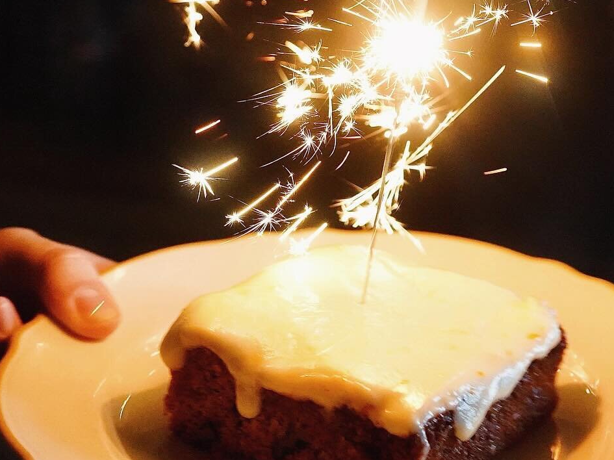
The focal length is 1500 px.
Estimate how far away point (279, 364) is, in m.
0.417
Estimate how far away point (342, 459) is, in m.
0.417
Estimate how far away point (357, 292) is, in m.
0.453
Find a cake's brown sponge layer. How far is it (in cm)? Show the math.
Location: (351, 436)
Endpoints: (171, 425), (547, 414)
Size in pixels = √((547 - 171)² + (425 - 414)²) = 376 px
Real size ≈ 10.6 cm
Depth = focal length · real size / size in pixels = 1500 · 10.6 / 376 = 42.3 cm
